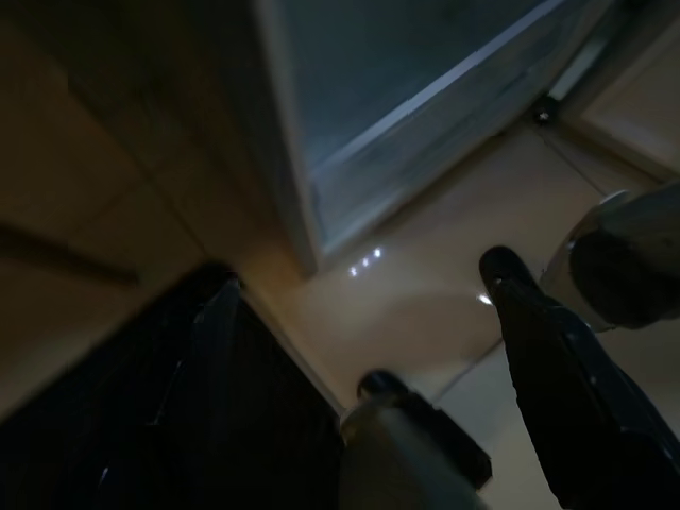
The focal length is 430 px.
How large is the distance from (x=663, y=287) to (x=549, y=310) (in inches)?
11.78

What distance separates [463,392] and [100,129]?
848 mm

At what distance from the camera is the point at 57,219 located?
0.849 meters

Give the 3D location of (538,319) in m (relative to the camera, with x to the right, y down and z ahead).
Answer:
(0.038, 0.013, 0.085)

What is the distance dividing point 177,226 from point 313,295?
0.310 metres

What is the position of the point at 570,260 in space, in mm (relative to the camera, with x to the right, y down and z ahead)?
(208, 8, 399)

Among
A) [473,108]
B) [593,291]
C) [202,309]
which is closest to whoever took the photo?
[202,309]

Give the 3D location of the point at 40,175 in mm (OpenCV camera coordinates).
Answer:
(-595, -148, 837)

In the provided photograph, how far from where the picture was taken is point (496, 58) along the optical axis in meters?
0.477

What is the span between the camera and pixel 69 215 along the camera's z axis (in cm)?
85.2

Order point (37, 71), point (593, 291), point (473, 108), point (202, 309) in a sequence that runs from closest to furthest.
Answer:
point (202, 309), point (593, 291), point (473, 108), point (37, 71)

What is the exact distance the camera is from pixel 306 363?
26.05 inches

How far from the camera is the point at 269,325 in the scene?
2.246 feet

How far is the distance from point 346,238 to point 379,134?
8.95 inches

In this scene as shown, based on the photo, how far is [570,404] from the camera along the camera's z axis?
0.244 feet

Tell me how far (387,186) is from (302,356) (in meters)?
0.291

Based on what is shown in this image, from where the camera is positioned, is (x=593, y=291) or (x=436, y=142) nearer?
(x=593, y=291)

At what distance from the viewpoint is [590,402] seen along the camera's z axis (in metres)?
0.069

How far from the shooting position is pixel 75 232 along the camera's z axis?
33.91 inches

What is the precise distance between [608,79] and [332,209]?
48.9 centimetres

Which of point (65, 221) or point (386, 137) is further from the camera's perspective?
point (65, 221)

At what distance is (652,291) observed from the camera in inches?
12.71

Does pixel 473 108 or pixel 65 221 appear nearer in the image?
pixel 473 108
